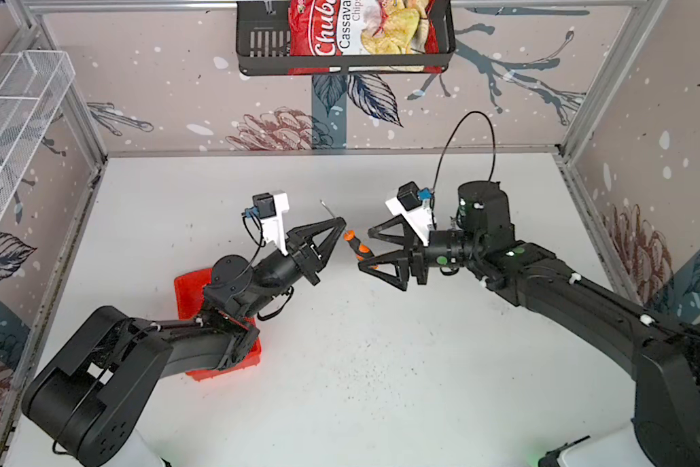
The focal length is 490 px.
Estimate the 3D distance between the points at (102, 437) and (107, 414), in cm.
1.9
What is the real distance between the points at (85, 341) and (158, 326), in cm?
7.4
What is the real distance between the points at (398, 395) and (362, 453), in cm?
11.2
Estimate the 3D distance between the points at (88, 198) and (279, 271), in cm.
71.1
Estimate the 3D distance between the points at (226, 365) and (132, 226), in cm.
53.5
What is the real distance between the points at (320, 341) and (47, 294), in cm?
59.0
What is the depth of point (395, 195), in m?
0.72
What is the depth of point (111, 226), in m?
1.10
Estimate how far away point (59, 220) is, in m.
1.15
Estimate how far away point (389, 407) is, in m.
0.85
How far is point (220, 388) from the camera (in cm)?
87.6
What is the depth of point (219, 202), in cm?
114.0
